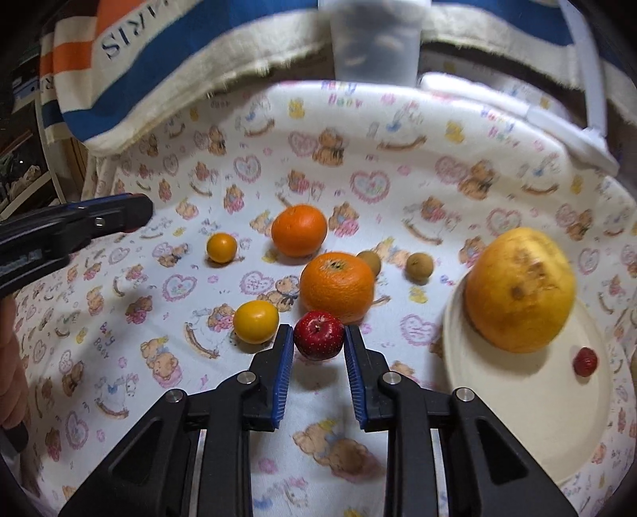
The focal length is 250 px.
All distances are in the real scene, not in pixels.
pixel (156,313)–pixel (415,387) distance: 20 centimeters
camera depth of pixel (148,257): 22 centimeters
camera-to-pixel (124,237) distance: 25 centimeters
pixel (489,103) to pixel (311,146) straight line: 18 centimeters
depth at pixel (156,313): 17 centimeters
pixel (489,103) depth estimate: 15 centimeters
